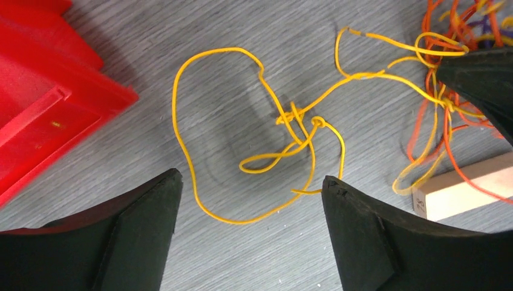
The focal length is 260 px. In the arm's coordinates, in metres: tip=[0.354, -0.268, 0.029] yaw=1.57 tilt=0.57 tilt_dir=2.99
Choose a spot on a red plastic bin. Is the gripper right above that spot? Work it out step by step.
Red plastic bin: at (61, 99)
Where the gripper would land: (248, 167)
Offset right in the image ≈ -0.073 m
Offset up in the image ≈ 0.050 m
Image right, in the arm's axes = (cos(yaw), sin(yaw)) = (cos(1.57), sin(1.57)) = (0.001, 1.000)
Image up, in the arm's axes = (-sin(yaw), cos(yaw)) = (-1.000, 0.001)
Move = offset right * image right + offset up * image up = -0.073 * (0.001, 1.000) + 0.050 * (-1.000, 0.001) = (-0.050, -0.073) m
New position = tip + move = (0.354, -0.268) + (-0.050, -0.073) = (0.304, -0.341) m
Length of the move = sqrt((-0.050)^2 + (-0.073)^2) = 0.088 m
Lined up (within 0.02 m)? 0.088 >= 0.02, so no
